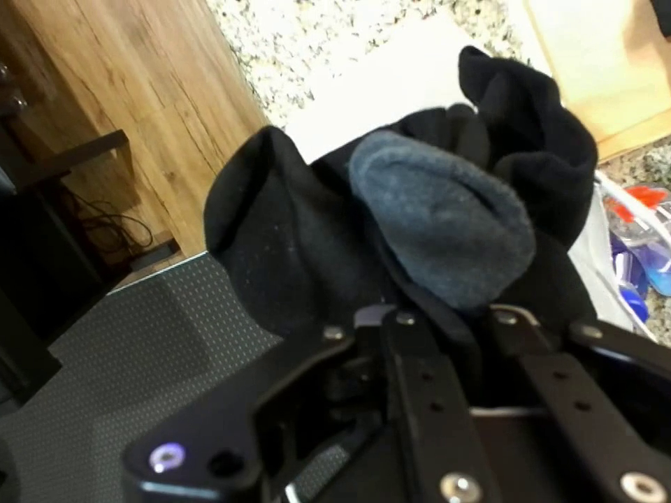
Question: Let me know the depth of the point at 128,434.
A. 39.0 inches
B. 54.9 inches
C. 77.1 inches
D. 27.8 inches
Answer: C.

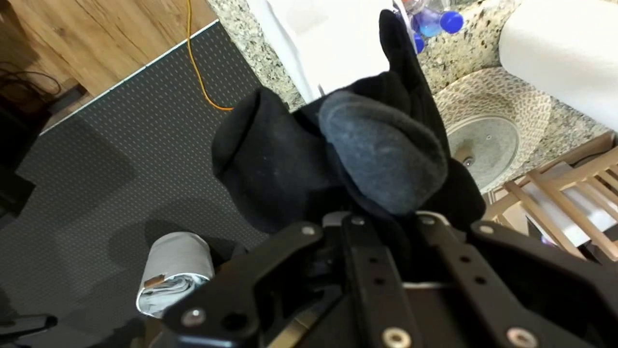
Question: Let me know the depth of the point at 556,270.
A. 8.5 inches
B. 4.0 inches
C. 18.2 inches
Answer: B.

